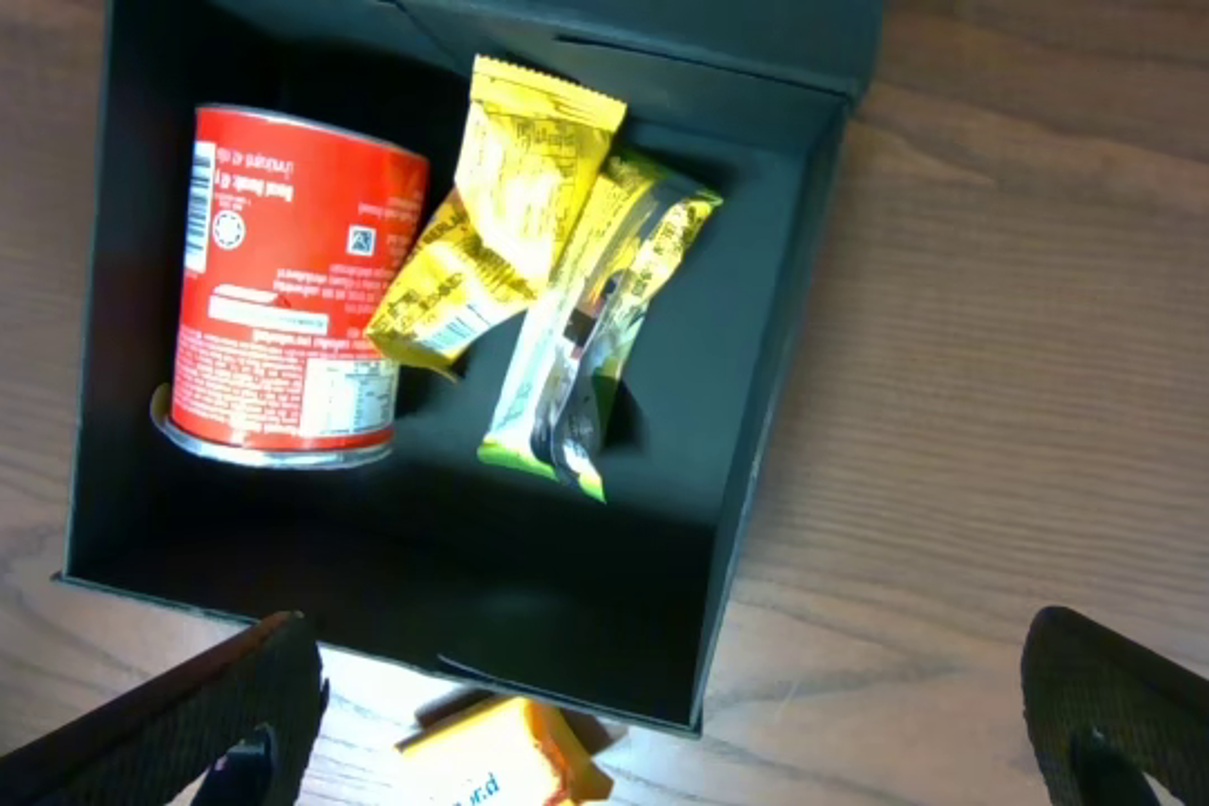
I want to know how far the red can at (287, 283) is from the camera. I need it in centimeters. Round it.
roughly 21 centimeters

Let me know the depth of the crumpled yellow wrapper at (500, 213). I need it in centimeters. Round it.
roughly 22 centimeters

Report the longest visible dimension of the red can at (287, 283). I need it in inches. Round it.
roughly 4 inches

